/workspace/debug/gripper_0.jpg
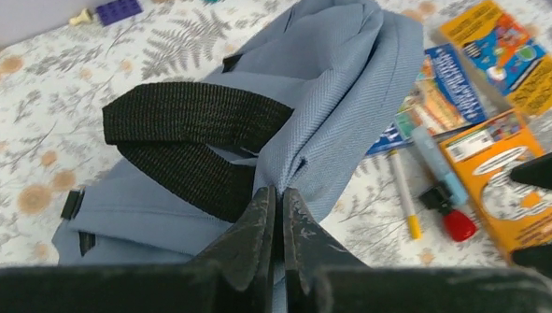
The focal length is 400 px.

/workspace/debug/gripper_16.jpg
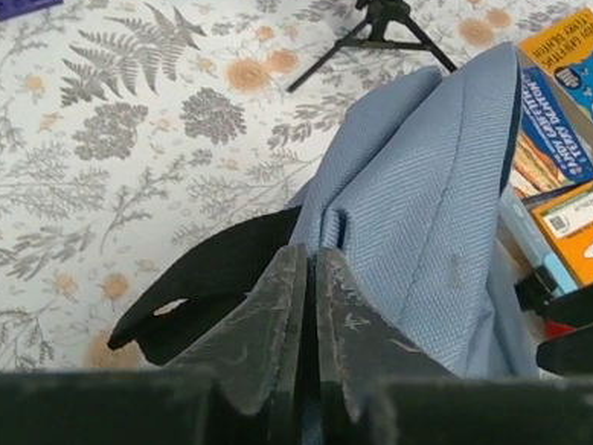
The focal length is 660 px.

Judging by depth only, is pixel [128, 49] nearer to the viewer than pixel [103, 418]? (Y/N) N
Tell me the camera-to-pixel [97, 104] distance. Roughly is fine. 588 mm
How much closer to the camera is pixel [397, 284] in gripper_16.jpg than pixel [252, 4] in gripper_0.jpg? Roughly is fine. 479 mm
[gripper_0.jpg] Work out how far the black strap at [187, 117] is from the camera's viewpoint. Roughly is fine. 158 mm
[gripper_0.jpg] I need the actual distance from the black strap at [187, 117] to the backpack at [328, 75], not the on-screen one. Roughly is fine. 57 mm
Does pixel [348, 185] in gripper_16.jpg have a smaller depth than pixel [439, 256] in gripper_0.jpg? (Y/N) Y
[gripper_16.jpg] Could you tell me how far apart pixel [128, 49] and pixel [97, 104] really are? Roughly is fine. 69 mm
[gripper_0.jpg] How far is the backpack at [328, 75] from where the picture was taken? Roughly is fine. 153 mm
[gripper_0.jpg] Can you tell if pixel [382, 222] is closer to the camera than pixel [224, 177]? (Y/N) N
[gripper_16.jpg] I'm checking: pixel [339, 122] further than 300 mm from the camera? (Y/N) Y
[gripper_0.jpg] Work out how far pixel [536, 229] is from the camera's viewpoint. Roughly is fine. 508 mm
